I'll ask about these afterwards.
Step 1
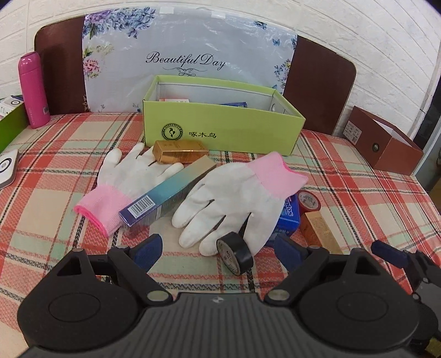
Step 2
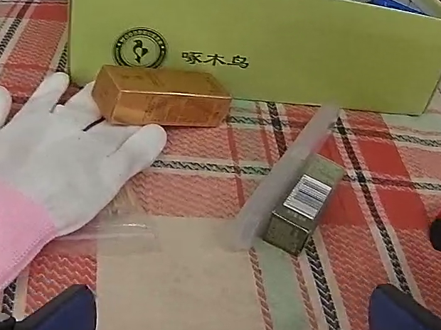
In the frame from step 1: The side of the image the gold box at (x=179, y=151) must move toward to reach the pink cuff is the right.
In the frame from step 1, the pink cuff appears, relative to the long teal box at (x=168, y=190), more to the right.
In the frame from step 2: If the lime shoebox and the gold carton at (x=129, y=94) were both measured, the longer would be the lime shoebox.
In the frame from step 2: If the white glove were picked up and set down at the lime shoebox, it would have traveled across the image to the right.
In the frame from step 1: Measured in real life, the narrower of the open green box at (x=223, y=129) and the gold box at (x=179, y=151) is the gold box.
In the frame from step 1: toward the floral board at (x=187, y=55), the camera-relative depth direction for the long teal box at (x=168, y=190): farther
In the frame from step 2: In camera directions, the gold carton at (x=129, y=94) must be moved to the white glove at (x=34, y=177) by 43mm to the left, 46mm down and 37mm back.
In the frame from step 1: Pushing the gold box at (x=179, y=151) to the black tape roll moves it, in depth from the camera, closer
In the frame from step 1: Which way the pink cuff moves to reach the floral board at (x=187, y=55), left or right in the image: left.
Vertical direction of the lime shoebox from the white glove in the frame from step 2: up
